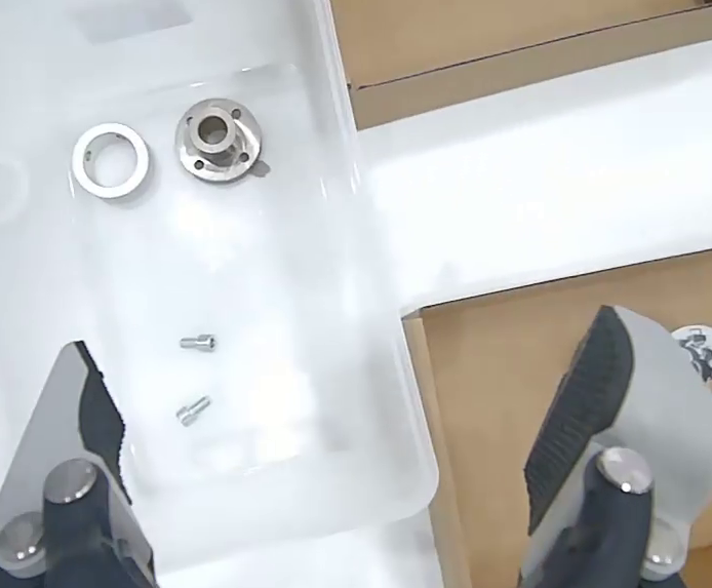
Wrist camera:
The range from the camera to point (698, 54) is 34.3 cm.
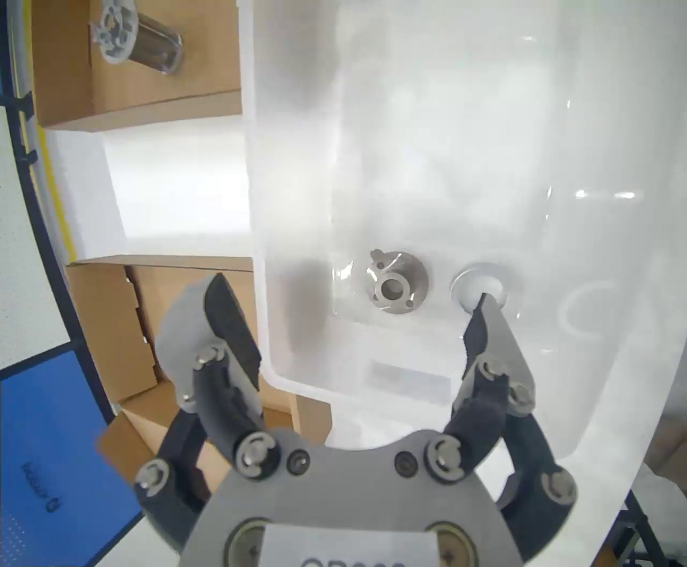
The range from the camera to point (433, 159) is 19.4 cm.
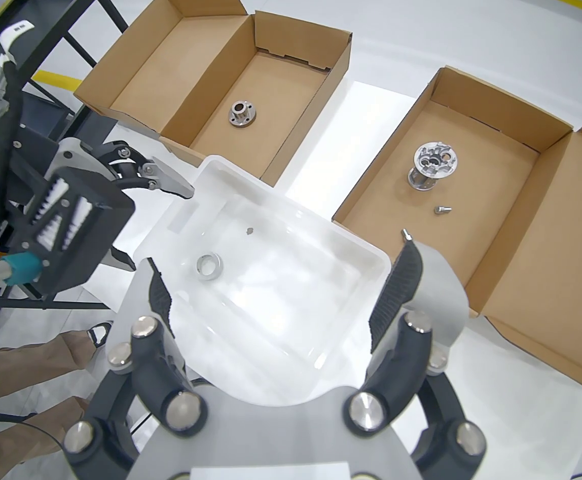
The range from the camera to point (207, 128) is 47.0 cm.
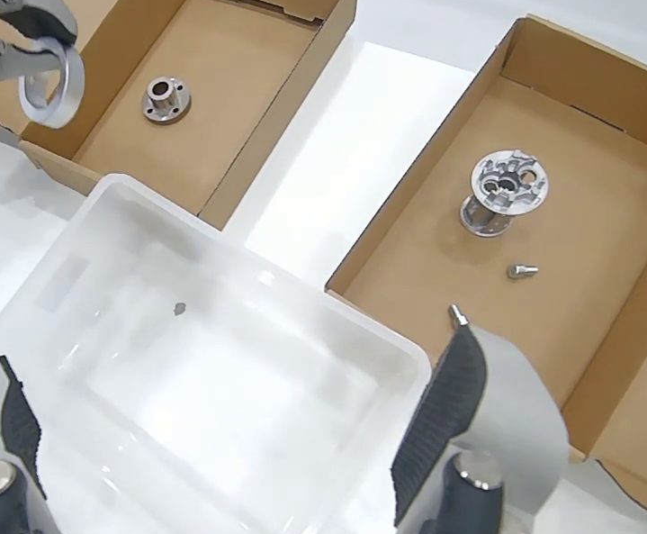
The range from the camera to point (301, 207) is 43.6 cm.
